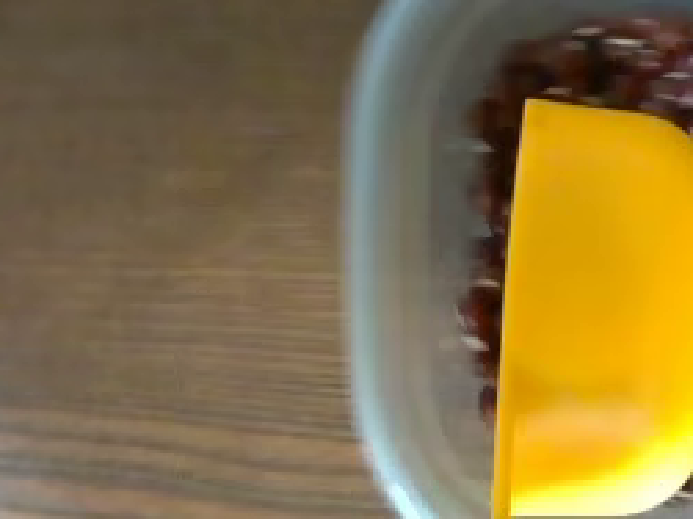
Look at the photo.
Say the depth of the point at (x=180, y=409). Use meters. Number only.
0.239
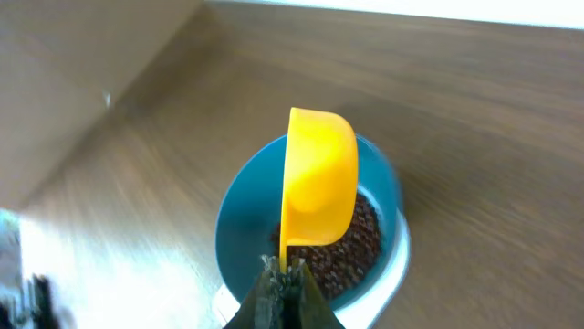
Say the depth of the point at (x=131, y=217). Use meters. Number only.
0.532
